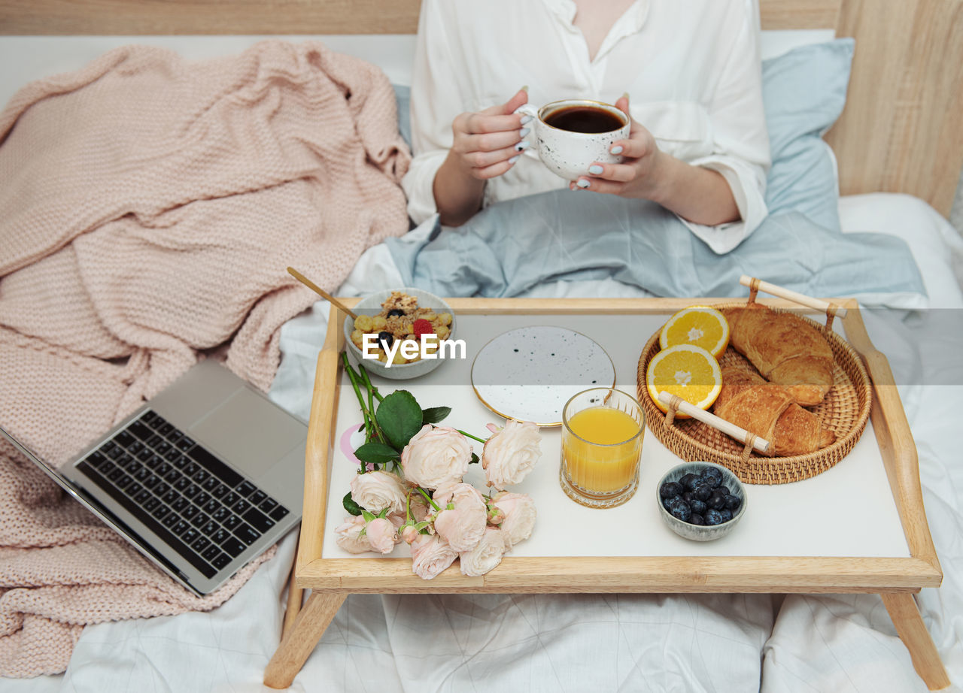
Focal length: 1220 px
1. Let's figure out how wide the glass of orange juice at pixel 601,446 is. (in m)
roughly 0.083 m
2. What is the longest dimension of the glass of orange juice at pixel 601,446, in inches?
roughly 4.9 in
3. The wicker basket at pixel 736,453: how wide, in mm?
roughly 234 mm
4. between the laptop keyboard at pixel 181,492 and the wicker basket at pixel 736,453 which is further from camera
the laptop keyboard
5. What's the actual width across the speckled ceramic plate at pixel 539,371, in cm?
roughly 16.2 cm
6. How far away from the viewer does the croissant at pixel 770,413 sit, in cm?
roughly 129.8 cm
